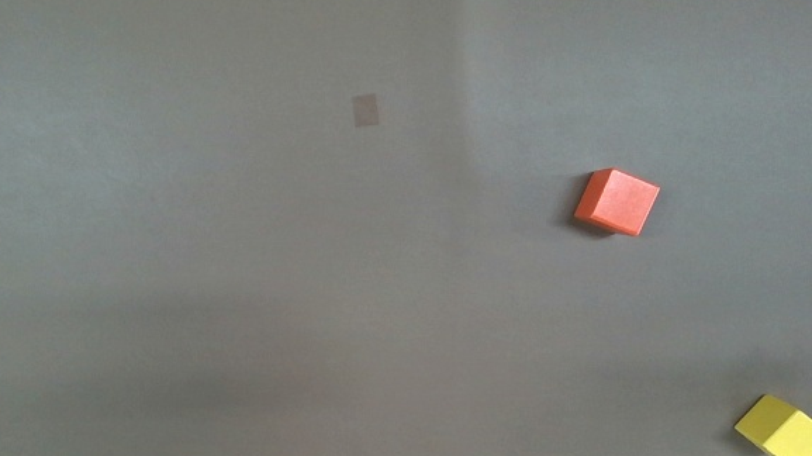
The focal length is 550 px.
<question>I'm curious how wide the orange cube near (617, 201) is. A rough figure will do.</question>
<answer>6 centimeters.</answer>
<question>distance camera the orange cube near (617, 201)
A rough figure will do.</question>
<answer>50 centimeters.</answer>
<question>how far away is the yellow cube near (776, 427) from the camera in this shot
A rough figure will do.</question>
<answer>54 centimeters.</answer>
